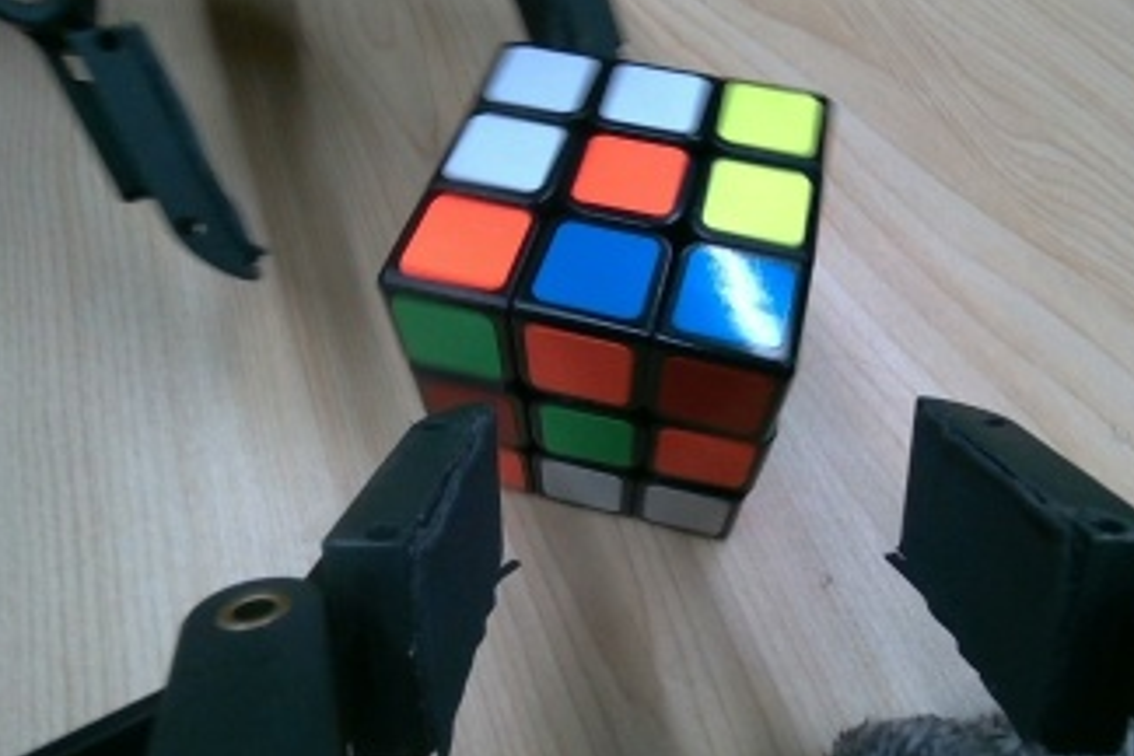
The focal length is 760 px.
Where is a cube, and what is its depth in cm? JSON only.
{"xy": [600, 264], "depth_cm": 8.8}
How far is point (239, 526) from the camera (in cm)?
13.8
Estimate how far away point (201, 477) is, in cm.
14.3
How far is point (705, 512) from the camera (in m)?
0.132
